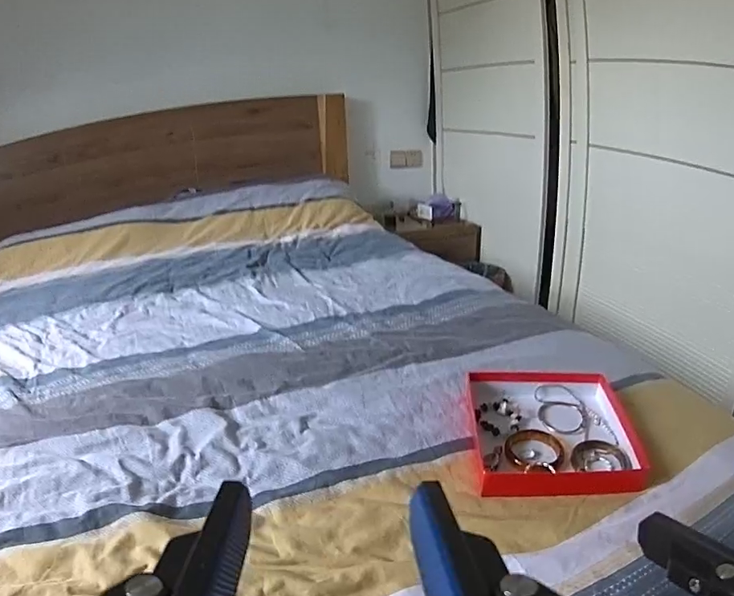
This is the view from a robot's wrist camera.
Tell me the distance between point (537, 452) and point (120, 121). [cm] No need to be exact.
About 191 cm apart.
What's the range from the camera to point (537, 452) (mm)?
I'd say 558 mm.
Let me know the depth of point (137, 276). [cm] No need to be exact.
Close to 125 cm.
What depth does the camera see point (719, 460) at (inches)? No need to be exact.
Roughly 20 in from the viewpoint.
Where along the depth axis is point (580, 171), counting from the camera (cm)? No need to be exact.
The camera is 158 cm from point (580, 171).
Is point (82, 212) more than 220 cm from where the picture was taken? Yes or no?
no
